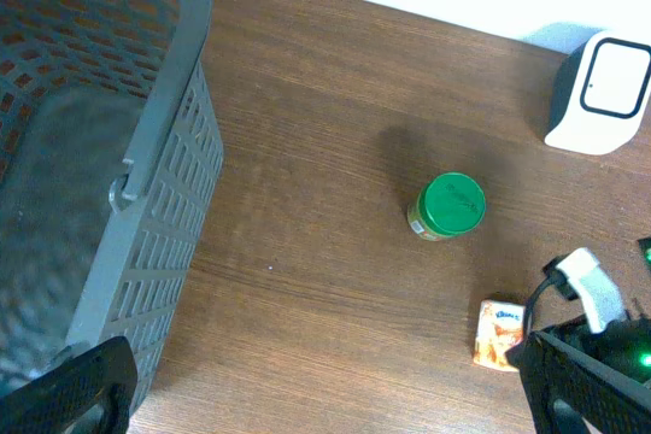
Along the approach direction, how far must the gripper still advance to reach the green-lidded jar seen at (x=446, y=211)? roughly 310 mm
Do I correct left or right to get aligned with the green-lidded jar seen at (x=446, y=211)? right
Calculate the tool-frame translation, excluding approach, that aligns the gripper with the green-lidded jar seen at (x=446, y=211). 123 mm to the right and 106 mm down
